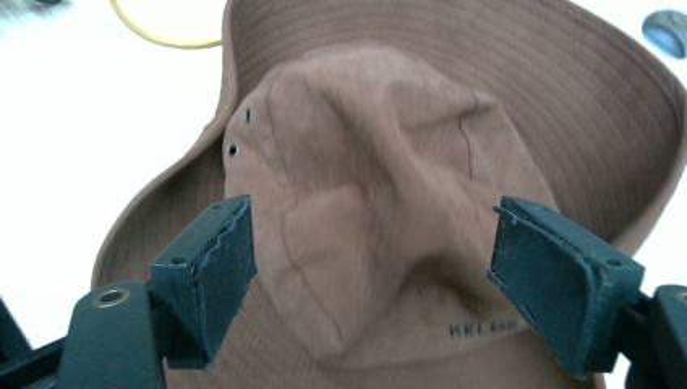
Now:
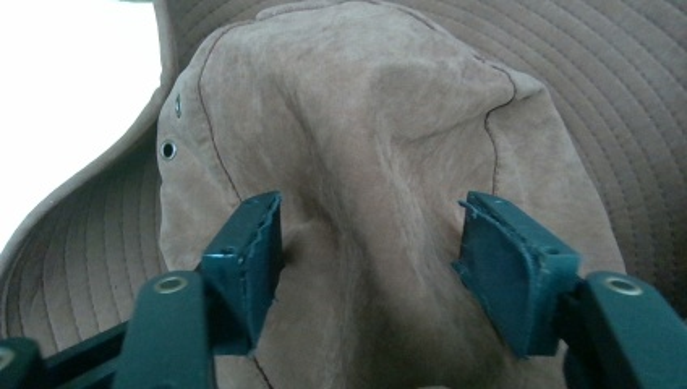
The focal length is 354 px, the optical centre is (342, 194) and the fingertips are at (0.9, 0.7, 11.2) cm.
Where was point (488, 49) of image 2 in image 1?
[460, 77]
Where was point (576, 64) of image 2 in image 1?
[525, 88]
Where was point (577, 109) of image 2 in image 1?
[528, 119]
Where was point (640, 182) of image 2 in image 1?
[578, 171]
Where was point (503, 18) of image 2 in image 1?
[470, 56]
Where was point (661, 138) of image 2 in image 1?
[588, 139]
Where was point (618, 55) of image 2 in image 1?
[553, 81]
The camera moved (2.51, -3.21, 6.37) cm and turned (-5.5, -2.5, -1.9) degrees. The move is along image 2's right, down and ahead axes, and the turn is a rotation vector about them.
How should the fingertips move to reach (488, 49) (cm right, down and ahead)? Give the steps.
Match in image 1: (460, 77)
Lens distortion: small
Without the rotation = (460, 77) rotated by (5.5, 2.5, 1.9) degrees = (487, 40)
Shift in y = 40 - 49 = -9 px, too small to triangulate
Depth by eye ≈ 22.7 cm
Right of the camera = (x - centre x) * depth / focal length = (488 - 342) * 22.7 / 354 = 9.4 cm
Down from the camera = (y - centre y) * depth / focal length = (49 - 194) * 22.7 / 354 = -9.3 cm
From the fingertips = (right, down, depth) - fingertips = (9.4, -9.3, 22.7) - (0.9, 0.7, 11.2) = (8.5, -10.0, 11.5) cm
Is that point where the fingertips would close? no
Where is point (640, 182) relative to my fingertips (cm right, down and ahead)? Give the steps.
Match in image 1: (578, 171)
Lens distortion: small
Without the rotation = (578, 171) rotated by (5.5, 2.5, 1.9) degrees = (605, 144)
Shift in y = 144 - 182 = -38 px
Pixels from centre = 144 - 194 = -50 px
Depth = (focal length * move down - pixels from centre * move ahead) / shift = (354 * (-3.21) - (-50) * 6.37) / (-38) = (-1136.34 - (-318.5)) / (-38) = -817.84 / (-38) = 21.5 cm
Right of the camera ≈ 18.3 cm
Down from the camera ≈ -0.7 cm
From the fingertips = (right, down, depth) - fingertips = (18.3, -0.7, 21.5) - (0.9, 0.7, 11.2) = (17.4, -1.4, 10.3) cm
Is that point where the fingertips would close? no
